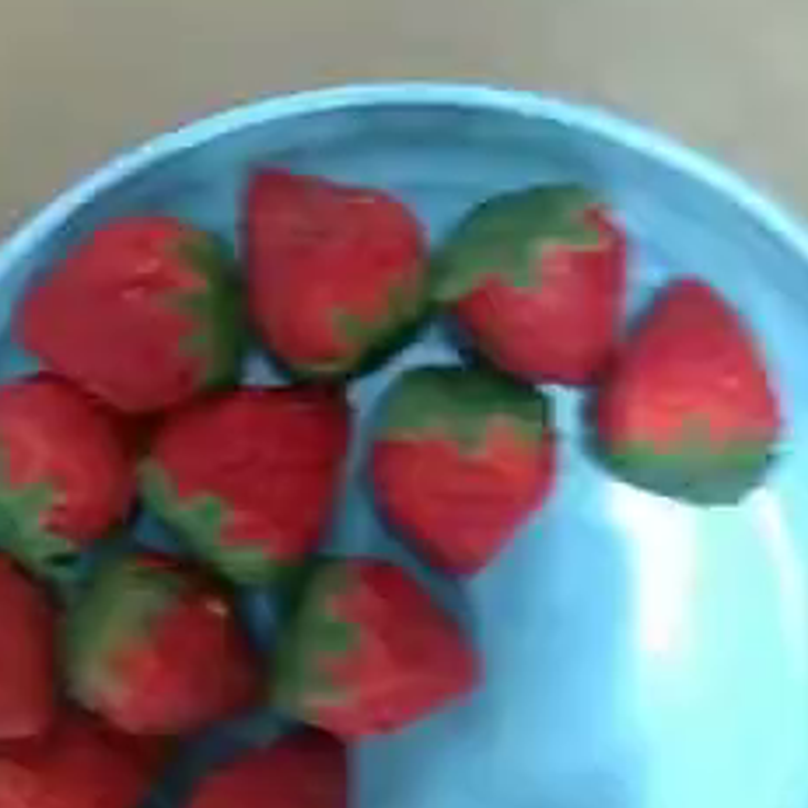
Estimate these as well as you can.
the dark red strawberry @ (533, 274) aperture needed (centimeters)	3
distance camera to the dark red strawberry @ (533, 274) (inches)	8
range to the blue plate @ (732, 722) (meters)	0.25
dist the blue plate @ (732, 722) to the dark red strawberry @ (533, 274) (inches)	4
